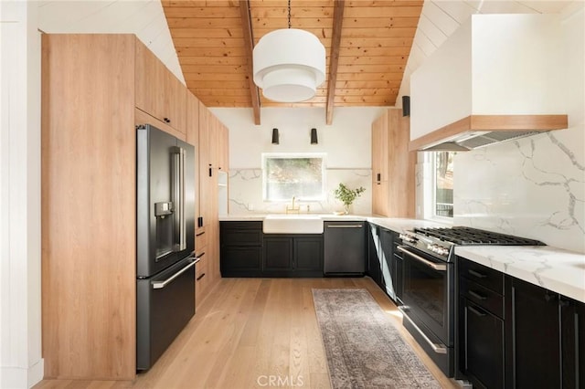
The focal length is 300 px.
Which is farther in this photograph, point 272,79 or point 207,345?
point 207,345

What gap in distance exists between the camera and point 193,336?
2.59m

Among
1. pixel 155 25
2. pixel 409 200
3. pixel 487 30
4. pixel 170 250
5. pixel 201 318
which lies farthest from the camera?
pixel 409 200

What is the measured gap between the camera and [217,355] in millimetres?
2279

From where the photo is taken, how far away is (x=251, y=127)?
503 cm

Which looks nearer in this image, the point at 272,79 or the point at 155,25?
the point at 272,79

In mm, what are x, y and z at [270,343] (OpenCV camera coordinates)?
(-181, 1207, 2445)

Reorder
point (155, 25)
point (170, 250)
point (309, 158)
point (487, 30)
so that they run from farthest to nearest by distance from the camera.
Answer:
point (309, 158), point (155, 25), point (170, 250), point (487, 30)

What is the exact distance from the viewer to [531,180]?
6.79 ft

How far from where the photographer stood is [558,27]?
6.30ft

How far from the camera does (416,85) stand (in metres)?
2.83

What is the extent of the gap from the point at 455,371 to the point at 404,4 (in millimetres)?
3790

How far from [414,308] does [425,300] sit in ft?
0.86

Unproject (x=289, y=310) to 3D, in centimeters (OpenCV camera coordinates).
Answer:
(-3, 121, 314)

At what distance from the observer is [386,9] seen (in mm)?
3645

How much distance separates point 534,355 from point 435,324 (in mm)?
814

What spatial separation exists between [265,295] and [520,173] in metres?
2.78

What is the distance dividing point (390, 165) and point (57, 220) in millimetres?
3708

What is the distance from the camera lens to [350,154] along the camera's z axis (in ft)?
16.5

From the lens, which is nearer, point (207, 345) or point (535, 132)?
point (535, 132)

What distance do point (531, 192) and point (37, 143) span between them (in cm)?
330

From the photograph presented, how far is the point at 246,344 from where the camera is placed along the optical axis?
2.44m

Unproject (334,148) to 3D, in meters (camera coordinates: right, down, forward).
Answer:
(0.69, -0.77, 5.04)
